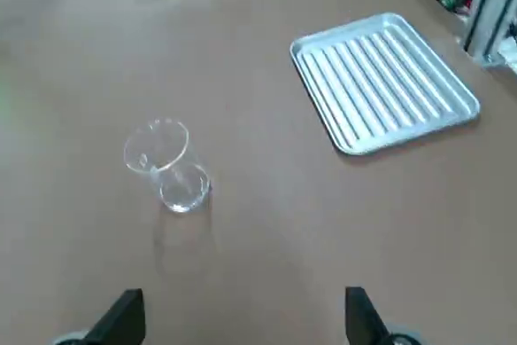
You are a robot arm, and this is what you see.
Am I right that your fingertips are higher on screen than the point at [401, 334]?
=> Yes.
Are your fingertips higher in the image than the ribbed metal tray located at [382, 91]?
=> No.
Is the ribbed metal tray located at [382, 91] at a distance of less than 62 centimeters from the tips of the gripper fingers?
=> Yes.
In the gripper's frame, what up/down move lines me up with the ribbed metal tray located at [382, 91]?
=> Up: 12.7 centimeters.
